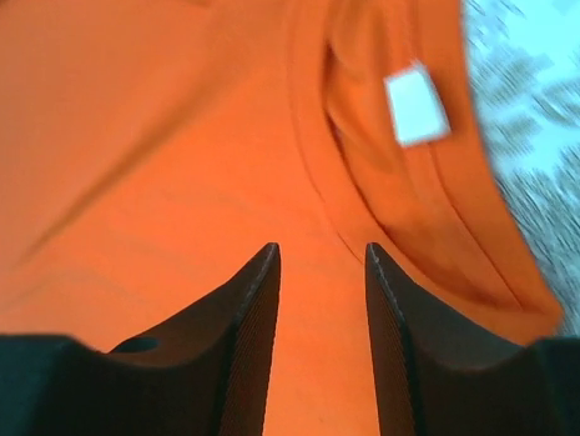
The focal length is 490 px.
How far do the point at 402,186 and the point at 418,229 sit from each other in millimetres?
19

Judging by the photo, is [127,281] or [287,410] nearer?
[287,410]

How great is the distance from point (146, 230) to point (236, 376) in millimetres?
253

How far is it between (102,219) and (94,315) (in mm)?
82

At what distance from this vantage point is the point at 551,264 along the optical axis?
0.170 metres

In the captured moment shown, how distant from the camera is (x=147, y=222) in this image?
0.315m

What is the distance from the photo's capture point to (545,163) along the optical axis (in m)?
0.163

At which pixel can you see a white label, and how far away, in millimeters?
(415,106), 179 millimeters

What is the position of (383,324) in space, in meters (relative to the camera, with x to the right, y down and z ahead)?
(0.019, 0.021, 0.097)

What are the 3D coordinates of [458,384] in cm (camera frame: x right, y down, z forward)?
(1.6, 1.5, 4.5)

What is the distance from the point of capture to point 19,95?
0.386 meters

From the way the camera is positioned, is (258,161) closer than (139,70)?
Yes

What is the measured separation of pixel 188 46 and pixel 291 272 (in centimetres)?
12.9

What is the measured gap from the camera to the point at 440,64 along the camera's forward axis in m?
0.177

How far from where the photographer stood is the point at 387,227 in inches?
8.20

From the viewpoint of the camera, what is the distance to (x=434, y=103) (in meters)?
0.175

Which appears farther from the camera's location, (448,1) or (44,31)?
(44,31)

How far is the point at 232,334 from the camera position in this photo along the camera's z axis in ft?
0.270
